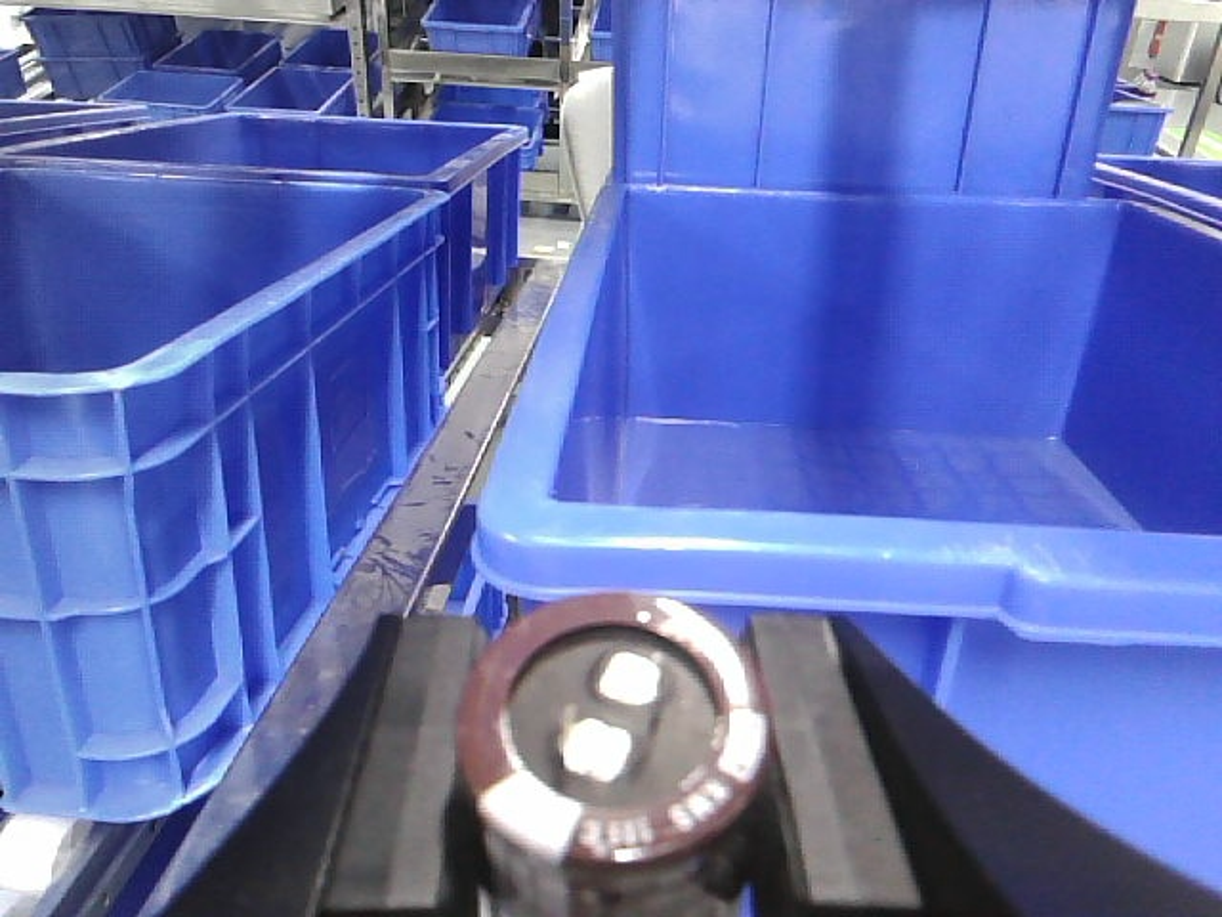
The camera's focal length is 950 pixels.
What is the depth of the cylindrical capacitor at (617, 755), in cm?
8.5
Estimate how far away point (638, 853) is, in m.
0.078
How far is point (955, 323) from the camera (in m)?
0.622
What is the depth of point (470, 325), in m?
0.818
